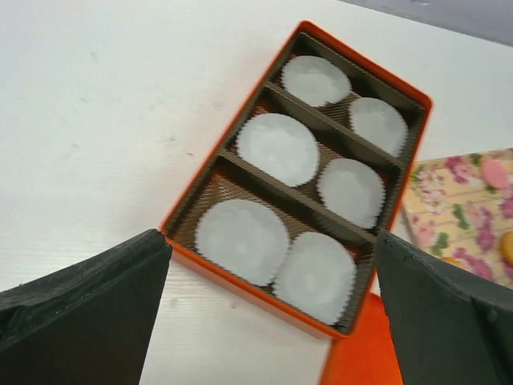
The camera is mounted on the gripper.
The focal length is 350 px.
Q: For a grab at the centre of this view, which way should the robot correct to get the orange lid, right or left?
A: Right.
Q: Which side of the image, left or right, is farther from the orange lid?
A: Left.
